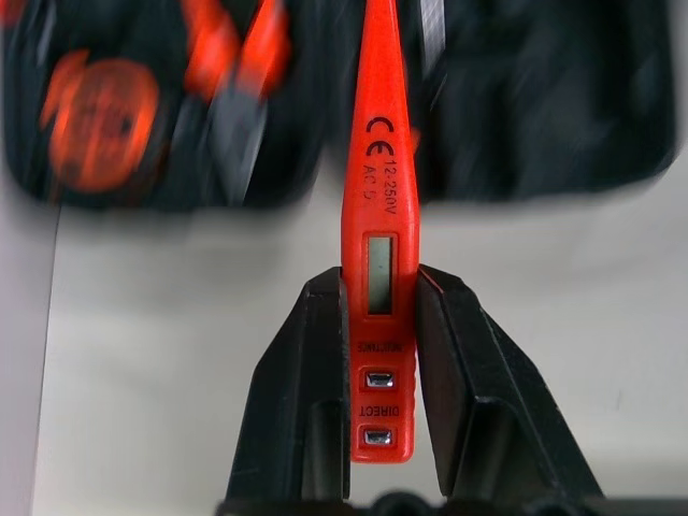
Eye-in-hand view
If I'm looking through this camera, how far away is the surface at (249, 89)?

0.175 meters

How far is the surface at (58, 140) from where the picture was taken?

0.181 meters

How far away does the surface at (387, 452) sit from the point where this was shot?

0.100 meters

